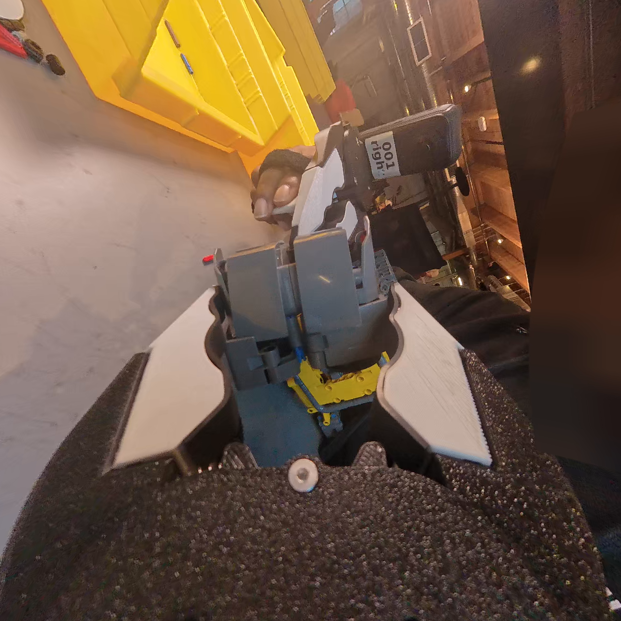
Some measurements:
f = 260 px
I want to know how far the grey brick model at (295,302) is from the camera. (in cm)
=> 12.2 cm
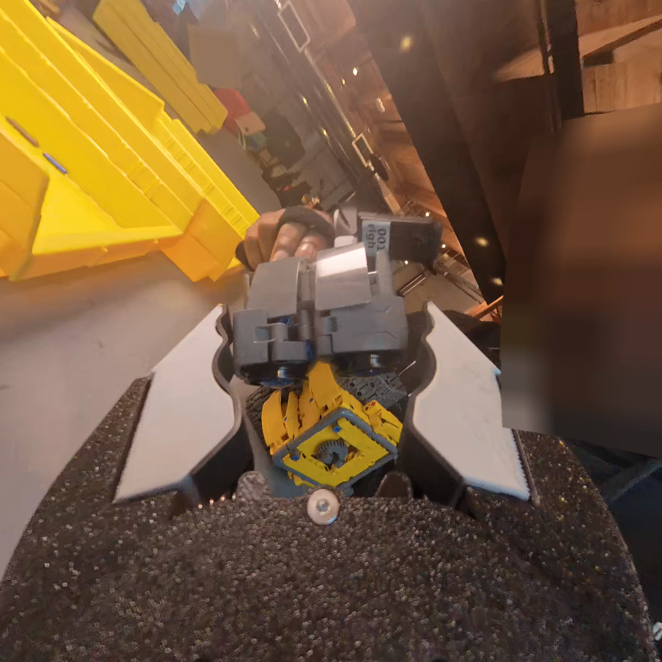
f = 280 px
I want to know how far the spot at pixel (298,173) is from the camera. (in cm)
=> 460.2 cm
